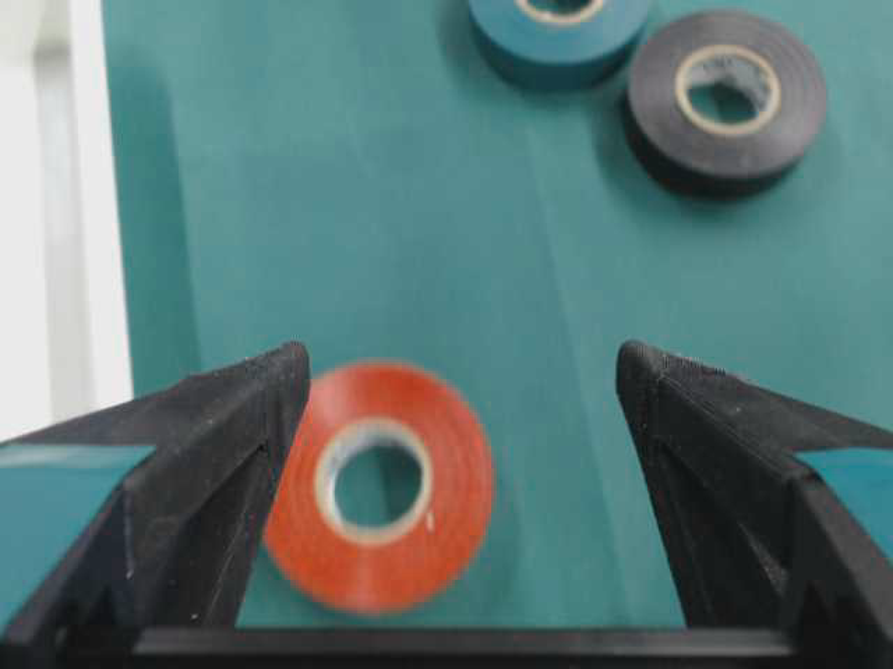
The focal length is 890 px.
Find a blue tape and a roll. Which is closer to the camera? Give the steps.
Blue tape: at (537, 55), depth ~ 32.7 cm
Roll: at (367, 404), depth ~ 28.4 cm
Comparison: 28.4 < 32.7
Closer: roll
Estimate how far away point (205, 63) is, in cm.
35.6
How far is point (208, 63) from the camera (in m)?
0.36
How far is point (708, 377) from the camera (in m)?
0.14
